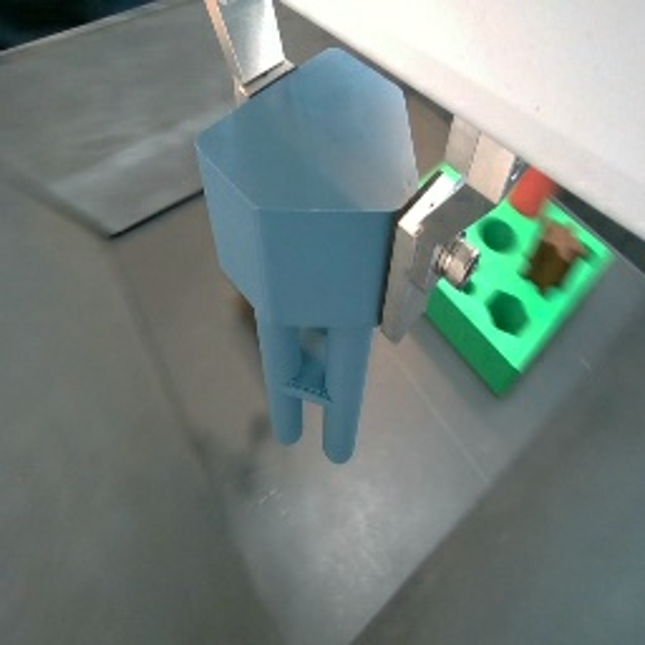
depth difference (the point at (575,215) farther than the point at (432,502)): 21 centimetres
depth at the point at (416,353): 50 centimetres
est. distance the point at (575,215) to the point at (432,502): 45 centimetres
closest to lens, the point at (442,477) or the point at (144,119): the point at (442,477)
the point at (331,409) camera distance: 19 centimetres
